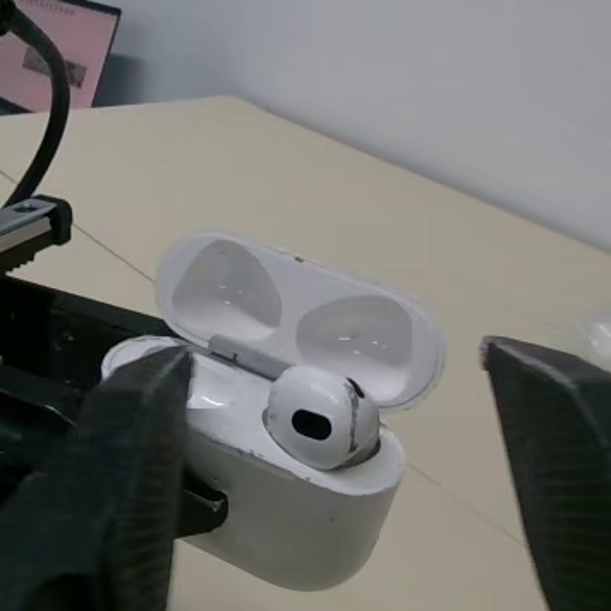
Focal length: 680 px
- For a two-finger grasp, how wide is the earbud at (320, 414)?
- Roughly 1.8 cm.
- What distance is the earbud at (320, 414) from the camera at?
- Roughly 9.9 cm.
